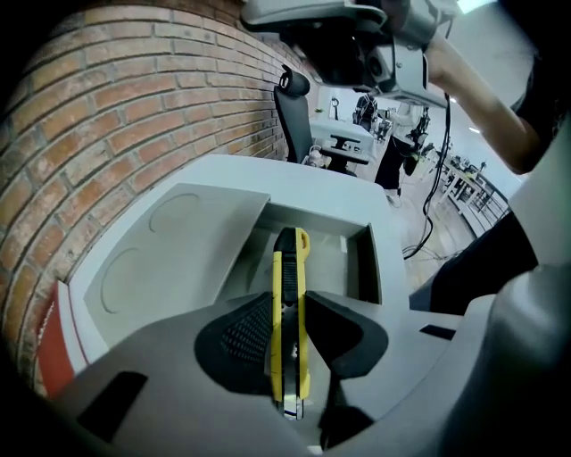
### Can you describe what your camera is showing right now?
Your gripper is holding a yellow and black utility knife over an open, pale box on a white table beside a brick wall, with a person's arm and a workshop-like room beyond.

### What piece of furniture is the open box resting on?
A white table

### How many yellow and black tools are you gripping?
Just one

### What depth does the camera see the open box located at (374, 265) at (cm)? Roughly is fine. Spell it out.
Thirteen centimetres

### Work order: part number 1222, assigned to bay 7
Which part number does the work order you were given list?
1222

